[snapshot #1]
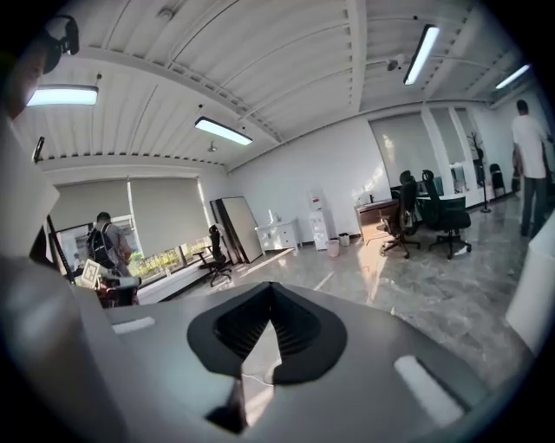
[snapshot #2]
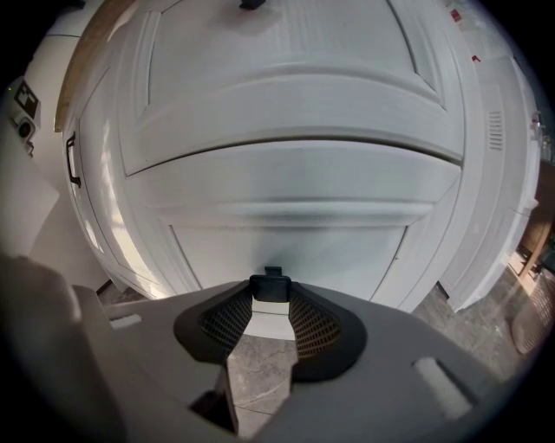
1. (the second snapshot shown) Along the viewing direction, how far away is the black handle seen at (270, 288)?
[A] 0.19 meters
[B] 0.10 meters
B
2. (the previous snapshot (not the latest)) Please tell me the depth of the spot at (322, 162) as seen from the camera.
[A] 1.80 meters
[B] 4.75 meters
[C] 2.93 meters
C
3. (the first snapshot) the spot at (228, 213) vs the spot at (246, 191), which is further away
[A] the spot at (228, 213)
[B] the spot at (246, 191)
B
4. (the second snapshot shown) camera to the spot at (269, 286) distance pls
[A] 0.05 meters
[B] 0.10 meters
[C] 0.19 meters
B
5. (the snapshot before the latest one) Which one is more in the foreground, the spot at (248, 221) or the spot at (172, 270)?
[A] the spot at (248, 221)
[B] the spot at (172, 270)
B
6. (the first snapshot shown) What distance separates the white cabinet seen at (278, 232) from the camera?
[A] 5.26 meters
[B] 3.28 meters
B
